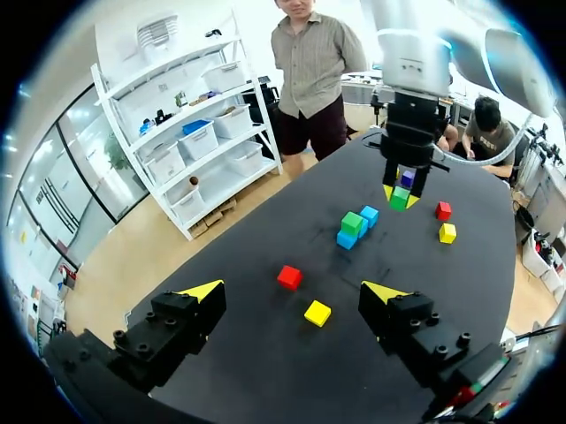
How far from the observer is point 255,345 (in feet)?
0.831

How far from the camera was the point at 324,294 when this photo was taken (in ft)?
0.980

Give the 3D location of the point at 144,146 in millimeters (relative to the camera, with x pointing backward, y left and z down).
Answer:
(-1223, 1348, -642)

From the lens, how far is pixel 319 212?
1.424 feet

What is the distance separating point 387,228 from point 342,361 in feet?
0.913

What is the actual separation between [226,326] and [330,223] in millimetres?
302

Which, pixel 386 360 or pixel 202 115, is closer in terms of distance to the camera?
pixel 386 360

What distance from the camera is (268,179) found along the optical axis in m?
1.879

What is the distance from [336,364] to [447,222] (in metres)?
0.387

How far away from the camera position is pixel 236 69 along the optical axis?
1.041 m

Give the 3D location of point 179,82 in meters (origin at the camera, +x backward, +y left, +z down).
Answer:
(-1.146, 1.024, -1.227)

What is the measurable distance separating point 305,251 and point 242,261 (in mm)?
135

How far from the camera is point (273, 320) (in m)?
0.283

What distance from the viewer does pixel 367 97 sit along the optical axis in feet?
6.963

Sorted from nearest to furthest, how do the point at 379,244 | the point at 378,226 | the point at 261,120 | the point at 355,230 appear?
the point at 355,230
the point at 379,244
the point at 378,226
the point at 261,120

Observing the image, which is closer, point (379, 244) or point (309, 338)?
point (309, 338)

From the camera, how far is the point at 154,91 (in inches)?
40.42

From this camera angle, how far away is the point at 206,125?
117.2 cm

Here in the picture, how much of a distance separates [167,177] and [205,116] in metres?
0.746

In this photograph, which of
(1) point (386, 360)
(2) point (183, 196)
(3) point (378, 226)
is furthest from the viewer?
(2) point (183, 196)

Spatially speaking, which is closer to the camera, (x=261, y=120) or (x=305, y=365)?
(x=305, y=365)

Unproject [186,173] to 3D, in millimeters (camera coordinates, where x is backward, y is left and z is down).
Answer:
(-1236, 805, -325)

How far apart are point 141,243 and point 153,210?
1.881 feet
